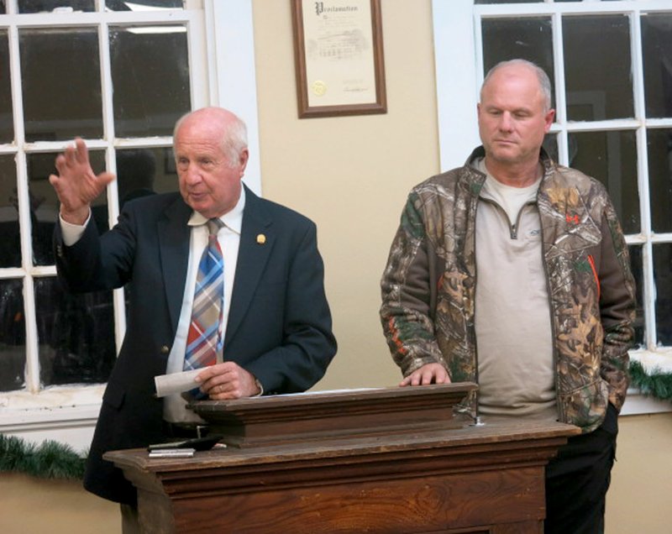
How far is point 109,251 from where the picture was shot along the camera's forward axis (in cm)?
357

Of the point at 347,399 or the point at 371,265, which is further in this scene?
the point at 371,265

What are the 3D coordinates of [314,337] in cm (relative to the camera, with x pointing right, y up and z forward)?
(-6, -19, 365)

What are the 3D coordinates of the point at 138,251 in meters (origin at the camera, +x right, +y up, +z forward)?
(-0.53, 0.04, 3.64)

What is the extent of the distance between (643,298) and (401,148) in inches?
44.3

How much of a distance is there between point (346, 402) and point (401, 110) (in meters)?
1.92

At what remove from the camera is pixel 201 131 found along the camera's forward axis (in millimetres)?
3598

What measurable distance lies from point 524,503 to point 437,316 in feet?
3.15

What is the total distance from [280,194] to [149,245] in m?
1.07

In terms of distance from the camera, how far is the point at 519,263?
151 inches

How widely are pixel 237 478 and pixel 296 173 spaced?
2.01m

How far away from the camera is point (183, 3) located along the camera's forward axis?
474cm

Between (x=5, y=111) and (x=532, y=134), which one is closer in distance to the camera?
(x=532, y=134)

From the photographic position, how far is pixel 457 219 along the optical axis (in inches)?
152

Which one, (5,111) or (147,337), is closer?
(147,337)

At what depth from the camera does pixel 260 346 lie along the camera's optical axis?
141 inches

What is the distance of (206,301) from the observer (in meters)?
3.58

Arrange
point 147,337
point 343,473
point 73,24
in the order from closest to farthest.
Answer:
1. point 343,473
2. point 147,337
3. point 73,24

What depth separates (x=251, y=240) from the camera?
12.0 feet

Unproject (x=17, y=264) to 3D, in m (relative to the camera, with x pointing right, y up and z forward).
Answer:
(-1.10, 0.01, 4.69)

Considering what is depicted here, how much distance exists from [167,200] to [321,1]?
123cm

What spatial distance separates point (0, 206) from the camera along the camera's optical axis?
4.68 metres

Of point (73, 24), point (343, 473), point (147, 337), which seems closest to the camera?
point (343, 473)
